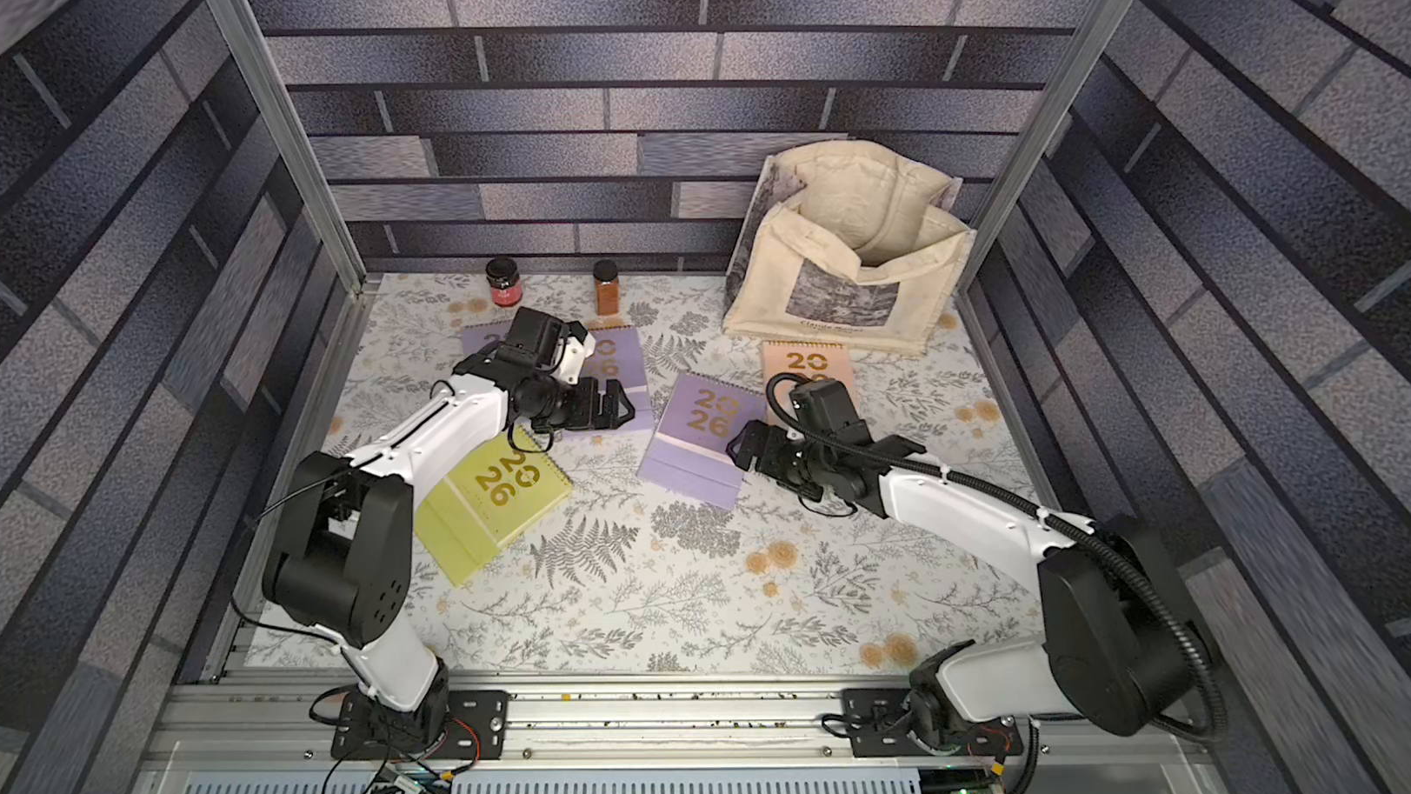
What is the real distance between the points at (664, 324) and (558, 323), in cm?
42.7
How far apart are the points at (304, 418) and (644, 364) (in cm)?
59.7
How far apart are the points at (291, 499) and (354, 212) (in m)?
0.828
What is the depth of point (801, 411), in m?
0.734
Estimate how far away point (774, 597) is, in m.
0.854
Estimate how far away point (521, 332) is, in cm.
73.7
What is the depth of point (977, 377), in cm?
108.4
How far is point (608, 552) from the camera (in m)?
0.892
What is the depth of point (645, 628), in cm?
83.1
